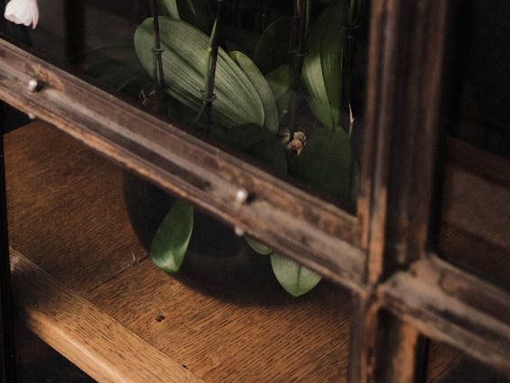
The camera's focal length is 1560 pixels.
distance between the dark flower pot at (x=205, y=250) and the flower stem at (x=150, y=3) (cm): 29
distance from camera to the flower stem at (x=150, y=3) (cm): 167
